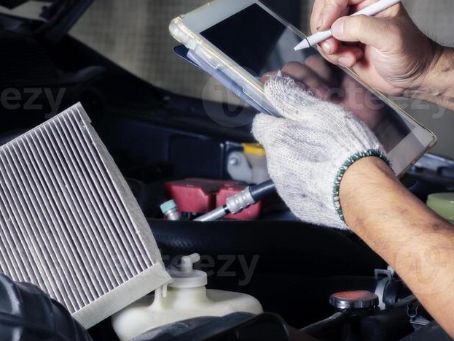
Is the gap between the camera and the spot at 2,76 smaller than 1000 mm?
no
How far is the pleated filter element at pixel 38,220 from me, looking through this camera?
130.0 cm
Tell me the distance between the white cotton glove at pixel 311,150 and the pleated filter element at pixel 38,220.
23.6 cm
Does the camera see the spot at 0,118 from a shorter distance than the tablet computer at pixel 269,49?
no
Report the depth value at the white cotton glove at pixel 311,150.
123.9 cm
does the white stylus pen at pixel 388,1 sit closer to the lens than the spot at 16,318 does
no
